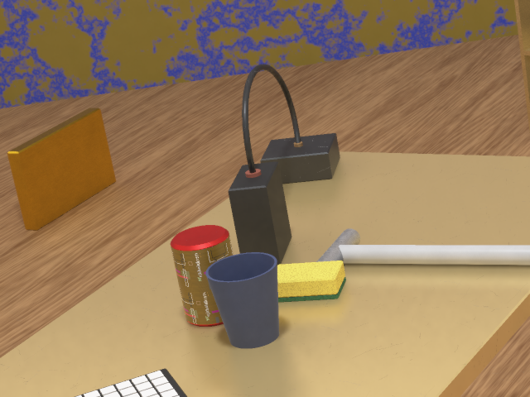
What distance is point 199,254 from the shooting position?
1814 millimetres

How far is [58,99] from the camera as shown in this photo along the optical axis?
5.433 m

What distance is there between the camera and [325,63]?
17.328 feet

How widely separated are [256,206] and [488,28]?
338.1 centimetres

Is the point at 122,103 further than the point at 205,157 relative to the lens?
Yes

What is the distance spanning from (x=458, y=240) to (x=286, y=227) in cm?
24.1

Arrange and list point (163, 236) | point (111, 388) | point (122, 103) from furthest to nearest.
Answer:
point (122, 103) → point (163, 236) → point (111, 388)

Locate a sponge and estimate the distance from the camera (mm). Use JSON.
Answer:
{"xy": [310, 281], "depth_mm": 1863}

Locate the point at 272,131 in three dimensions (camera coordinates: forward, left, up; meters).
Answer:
(4.631, -0.022, 0.210)

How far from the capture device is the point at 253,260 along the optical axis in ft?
5.925

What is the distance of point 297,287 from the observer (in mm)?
1871

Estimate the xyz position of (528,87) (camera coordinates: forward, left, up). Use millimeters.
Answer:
(2749, -486, 205)

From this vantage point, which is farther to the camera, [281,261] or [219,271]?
[281,261]

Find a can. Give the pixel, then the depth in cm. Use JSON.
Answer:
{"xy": [193, 269], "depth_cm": 182.3}

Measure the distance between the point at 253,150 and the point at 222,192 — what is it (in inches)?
13.72

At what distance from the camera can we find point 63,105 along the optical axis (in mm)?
5354

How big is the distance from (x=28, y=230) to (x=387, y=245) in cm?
235.7

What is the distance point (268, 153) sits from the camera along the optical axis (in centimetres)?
231.9

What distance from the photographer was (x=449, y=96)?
15.274 ft
